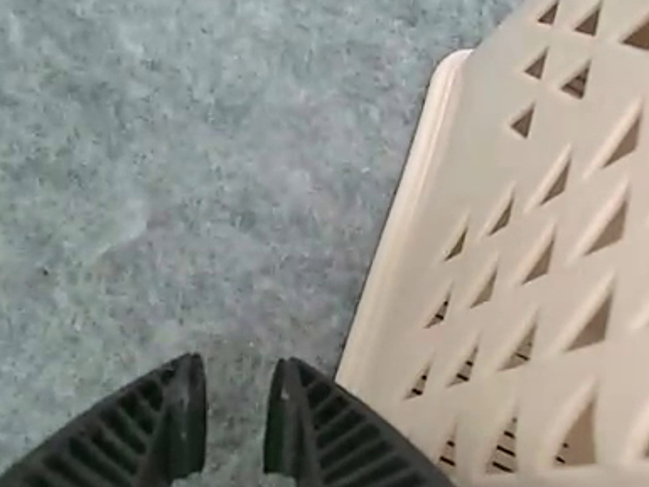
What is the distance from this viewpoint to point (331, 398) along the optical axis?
12.2cm

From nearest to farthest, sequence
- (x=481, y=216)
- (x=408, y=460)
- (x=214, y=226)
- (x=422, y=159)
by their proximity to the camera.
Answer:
1. (x=408, y=460)
2. (x=481, y=216)
3. (x=214, y=226)
4. (x=422, y=159)

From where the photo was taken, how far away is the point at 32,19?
0.17 m

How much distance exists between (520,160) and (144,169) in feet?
0.28

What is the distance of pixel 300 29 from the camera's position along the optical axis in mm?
206

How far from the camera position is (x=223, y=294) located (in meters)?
0.17

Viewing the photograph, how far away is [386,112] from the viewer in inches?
8.22

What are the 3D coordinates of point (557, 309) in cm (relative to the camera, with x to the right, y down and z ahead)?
(3.2, 0.9, 10.9)

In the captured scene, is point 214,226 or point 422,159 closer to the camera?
point 214,226

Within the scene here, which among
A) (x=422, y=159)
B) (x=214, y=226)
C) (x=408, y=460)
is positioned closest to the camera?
(x=408, y=460)

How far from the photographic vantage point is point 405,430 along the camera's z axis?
13.8cm

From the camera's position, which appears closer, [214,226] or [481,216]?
[481,216]

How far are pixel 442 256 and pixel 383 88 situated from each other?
67 millimetres

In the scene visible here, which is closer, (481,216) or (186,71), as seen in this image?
(481,216)

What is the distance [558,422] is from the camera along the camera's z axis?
9.6 centimetres

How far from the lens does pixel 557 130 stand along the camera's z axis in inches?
5.31

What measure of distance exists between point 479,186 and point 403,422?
0.168 feet

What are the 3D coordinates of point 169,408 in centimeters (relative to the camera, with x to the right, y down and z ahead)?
(-2.3, 2.5, 11.4)

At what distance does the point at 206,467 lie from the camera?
6.26 inches

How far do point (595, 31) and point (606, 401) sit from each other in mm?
77

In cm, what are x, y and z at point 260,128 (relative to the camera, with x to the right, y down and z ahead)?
(-1.6, -2.9, 19.1)

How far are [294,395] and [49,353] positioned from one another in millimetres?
60

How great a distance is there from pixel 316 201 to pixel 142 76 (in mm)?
52
